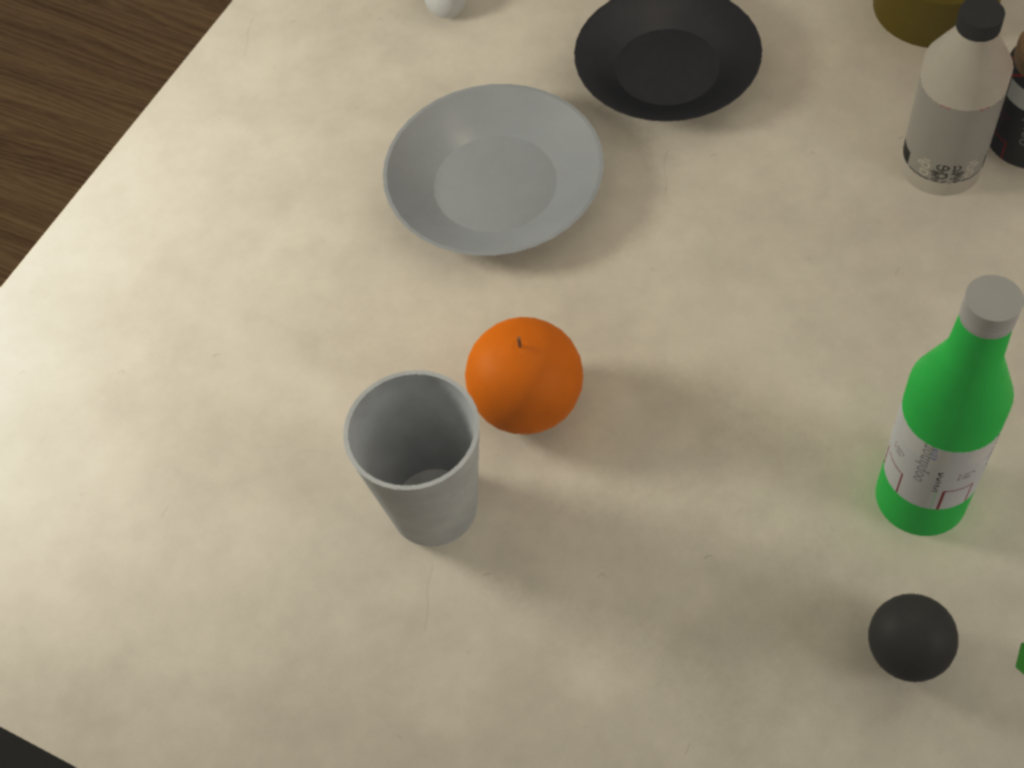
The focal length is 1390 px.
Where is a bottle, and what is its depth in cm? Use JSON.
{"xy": [951, 414], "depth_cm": 79.2}
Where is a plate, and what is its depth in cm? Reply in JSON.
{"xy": [668, 57], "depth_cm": 115.1}
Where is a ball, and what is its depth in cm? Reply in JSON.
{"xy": [913, 637], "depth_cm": 82.7}
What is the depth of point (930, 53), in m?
0.98
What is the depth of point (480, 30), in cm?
119.1
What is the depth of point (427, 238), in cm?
104.8
